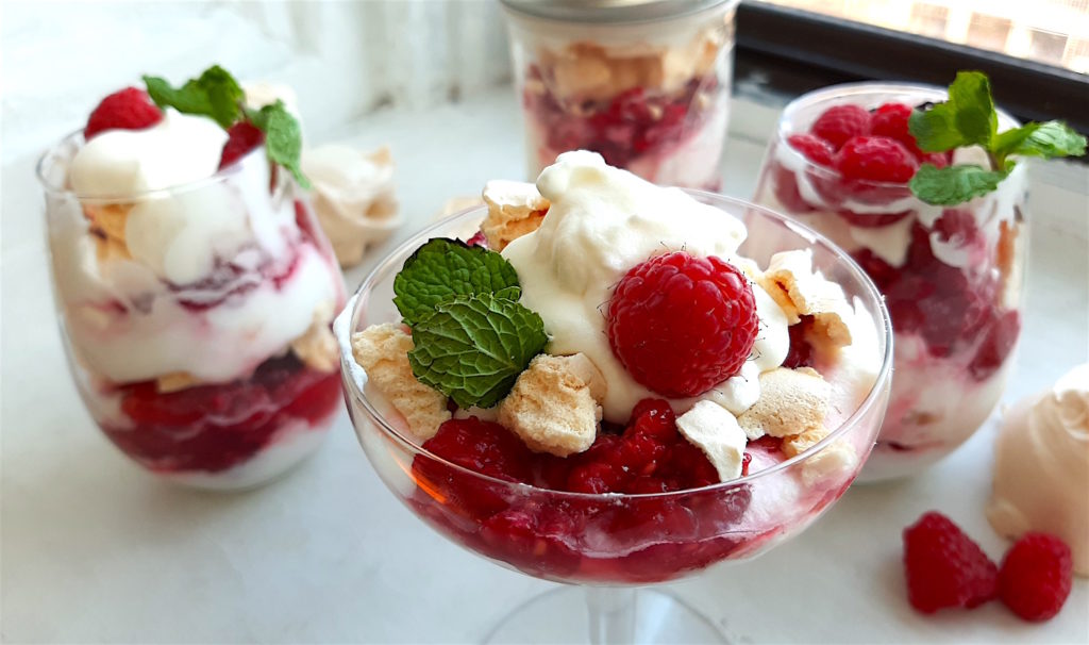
Prompt: Could you estimate how far the fresh raspberry near (682, 323) is from the camera (cm)?
Response: 23.2 centimeters

Prompt: Along the viewing direction, how far away is the layered dessert near (617, 382) (cm)?
Response: 24.1 centimeters

Prompt: What gripper opening do I need for the fresh raspberry near (682, 323) (cm)?
Response: 2.4 centimeters

Prompt: What's the mint sprig near (465, 320)'s width (cm)?
Response: 3.0 centimeters

